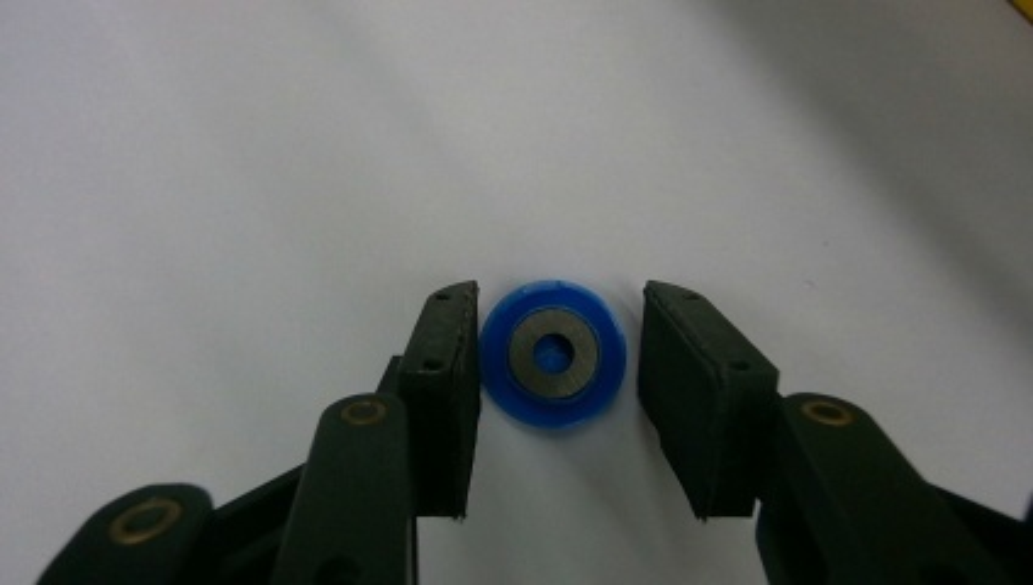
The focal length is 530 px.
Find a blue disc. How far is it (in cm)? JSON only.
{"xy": [571, 359], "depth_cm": 9.0}
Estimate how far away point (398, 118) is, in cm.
12.1
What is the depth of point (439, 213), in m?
0.118
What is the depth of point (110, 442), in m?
0.116
